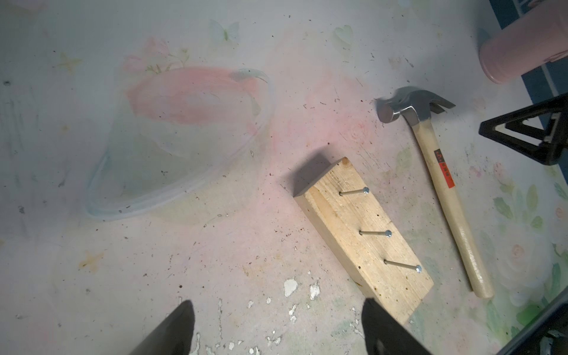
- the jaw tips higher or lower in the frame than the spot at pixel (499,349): Higher.
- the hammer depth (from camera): 326 mm.
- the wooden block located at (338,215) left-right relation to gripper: Right.
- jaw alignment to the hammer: 236 mm to the right; 62 mm up.
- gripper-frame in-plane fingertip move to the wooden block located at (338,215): 75 mm to the right; 50 mm down.
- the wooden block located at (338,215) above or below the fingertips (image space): Above.
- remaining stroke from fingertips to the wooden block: 145 mm.
